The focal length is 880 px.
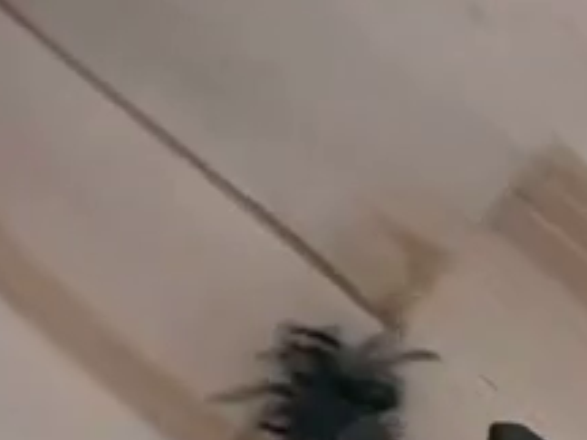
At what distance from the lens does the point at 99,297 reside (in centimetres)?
16.9

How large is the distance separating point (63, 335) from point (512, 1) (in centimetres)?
10.2

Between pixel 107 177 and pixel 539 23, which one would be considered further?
pixel 107 177

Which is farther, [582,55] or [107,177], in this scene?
[107,177]

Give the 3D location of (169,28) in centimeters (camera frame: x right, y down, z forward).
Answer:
(-2.1, -3.3, 16.4)

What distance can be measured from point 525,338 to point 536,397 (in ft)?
0.035

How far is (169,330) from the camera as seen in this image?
0.166m

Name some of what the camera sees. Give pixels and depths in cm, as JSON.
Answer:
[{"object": "spider", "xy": [322, 384], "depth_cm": 15.8}]

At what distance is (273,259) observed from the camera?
161 mm

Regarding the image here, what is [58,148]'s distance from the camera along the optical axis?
17.0cm

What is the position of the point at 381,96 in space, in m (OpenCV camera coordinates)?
(0.016, -0.021, 0.155)

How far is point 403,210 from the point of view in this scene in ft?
0.506

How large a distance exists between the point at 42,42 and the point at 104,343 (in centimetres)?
5.6

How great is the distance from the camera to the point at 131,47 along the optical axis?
16.5 cm

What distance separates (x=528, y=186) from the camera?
0.488 ft

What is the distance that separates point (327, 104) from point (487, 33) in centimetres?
3.0

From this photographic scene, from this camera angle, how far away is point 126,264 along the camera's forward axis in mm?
168
